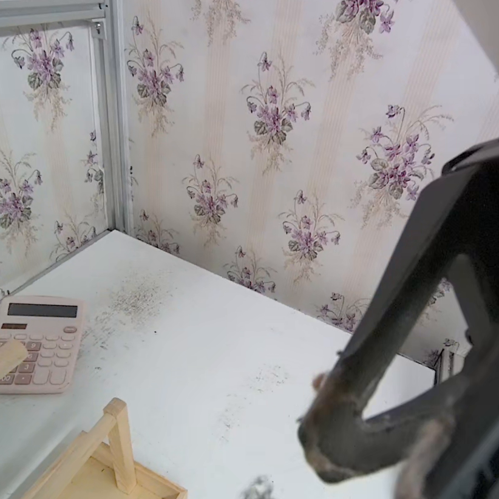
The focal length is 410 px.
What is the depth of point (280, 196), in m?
0.761
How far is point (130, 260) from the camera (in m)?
0.811
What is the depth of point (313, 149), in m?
0.695
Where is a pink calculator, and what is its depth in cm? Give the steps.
Location: (36, 319)
Opposite edges: (34, 393), (38, 296)
Size in the image = √((38 − 34)² + (393 − 296)²) = 97 px
Physical size ≈ 15.0 cm
Depth = focal length × physical size ÷ size in the image = 410 × 15.0 ÷ 97 = 63.4 cm
